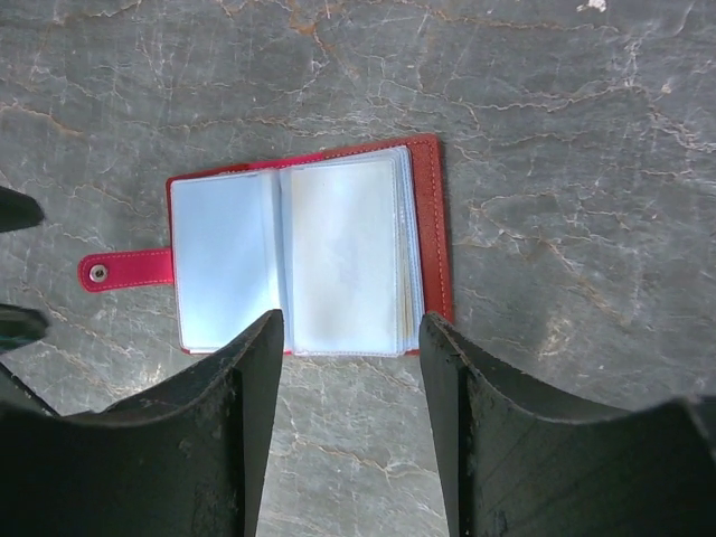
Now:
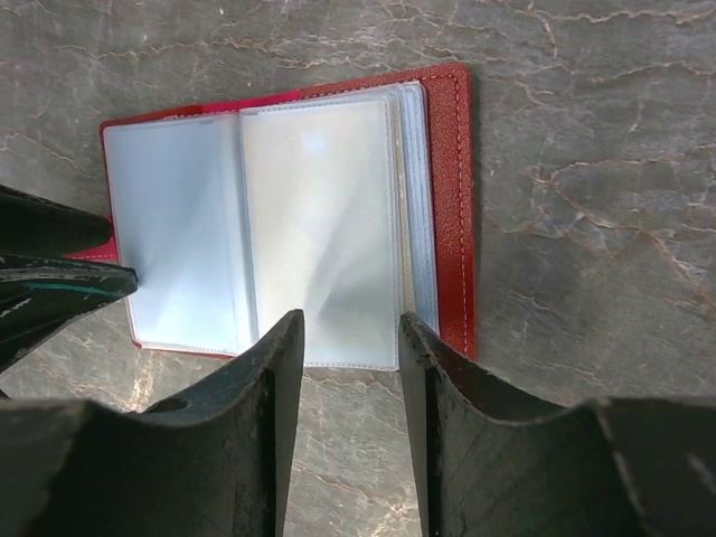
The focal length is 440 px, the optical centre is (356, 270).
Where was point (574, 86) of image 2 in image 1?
[491, 148]
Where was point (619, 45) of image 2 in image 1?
[516, 123]
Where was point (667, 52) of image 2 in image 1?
[544, 127]
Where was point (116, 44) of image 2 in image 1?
[174, 120]
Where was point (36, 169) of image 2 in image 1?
[98, 211]
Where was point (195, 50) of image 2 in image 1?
[233, 125]
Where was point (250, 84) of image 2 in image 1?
[273, 147]
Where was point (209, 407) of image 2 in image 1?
on the gripper
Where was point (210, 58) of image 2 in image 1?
[245, 130]
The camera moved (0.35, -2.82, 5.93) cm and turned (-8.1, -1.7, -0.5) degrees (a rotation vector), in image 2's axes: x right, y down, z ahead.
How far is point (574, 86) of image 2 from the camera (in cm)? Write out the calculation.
In image 1: (491, 148)
Lens distortion: small
Without the rotation = (491, 148) rotated by (8.1, 1.7, 0.5) degrees = (514, 78)
Shift in x = 514 − 574 = -60 px
Pixels from centre = 514 − 356 = 158 px
Depth = (focal length × move right − pixels from centre × move ahead) / shift = (440 × 0.35 − 158 × 5.93) / (-60) = (154 − 936.94) / (-60) = -782.94 / (-60) = 13.0 cm
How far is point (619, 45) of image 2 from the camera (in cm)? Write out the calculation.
In image 1: (516, 123)
Lens distortion: small
Without the rotation = (516, 123) rotated by (8.1, 1.7, 0.5) degrees = (543, 49)
Shift in x = 543 − 619 = -76 px
Pixels from centre = 543 − 356 = 187 px
Depth = (focal length × move right − pixels from centre × move ahead) / shift = (440 × 0.35 − 187 × 5.93) / (-76) = (154 − 1108.91) / (-76) = -954.91 / (-76) = 12.6 cm
